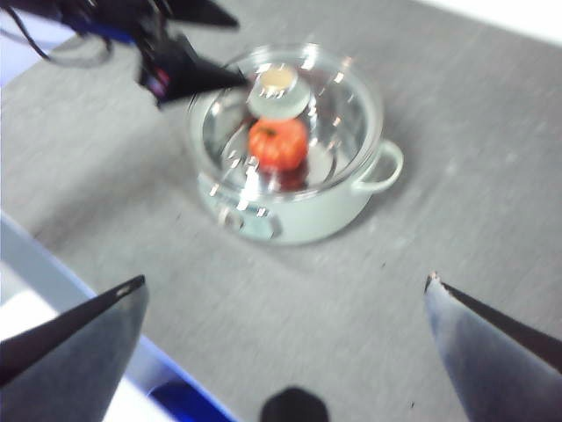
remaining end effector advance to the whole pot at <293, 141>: 38.4 centimeters
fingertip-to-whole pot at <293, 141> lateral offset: right by 0.8 centimeters
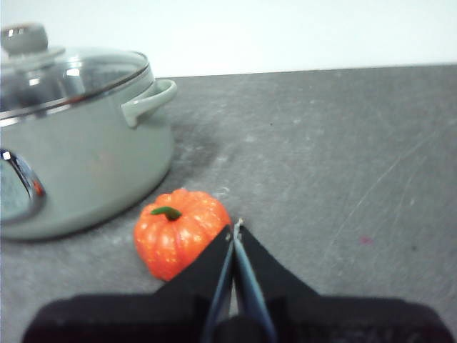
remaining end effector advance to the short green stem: 11.4 centimeters
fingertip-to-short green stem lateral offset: left by 5.4 centimeters
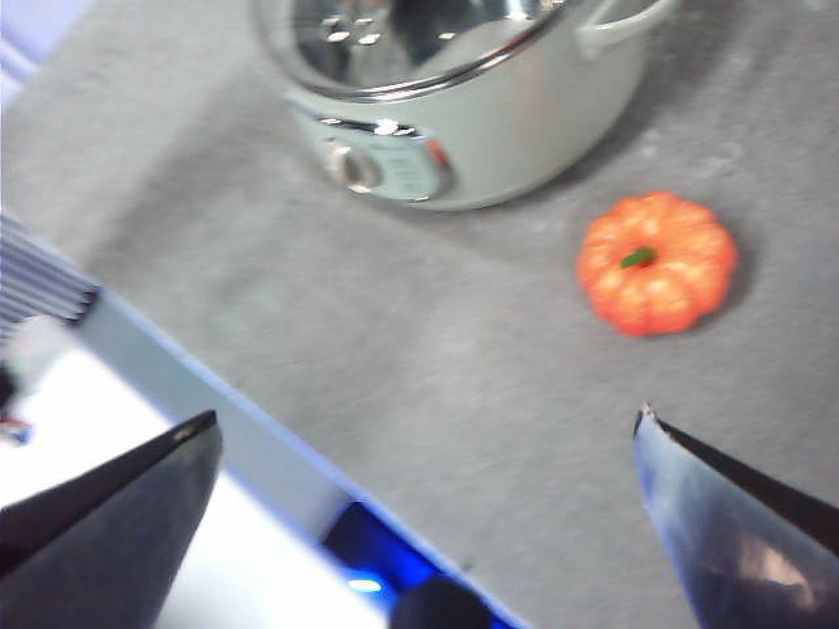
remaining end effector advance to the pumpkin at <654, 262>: 19.4 centimeters
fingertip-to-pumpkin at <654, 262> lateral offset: right by 12.3 centimeters
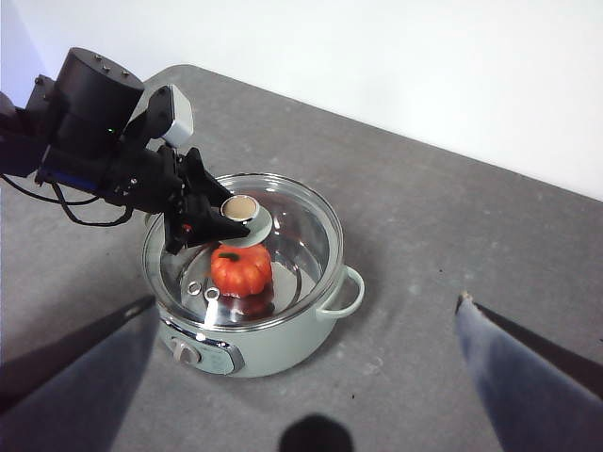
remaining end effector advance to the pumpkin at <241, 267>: 35.7 centimeters
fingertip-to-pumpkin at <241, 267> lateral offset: left by 8.3 centimeters
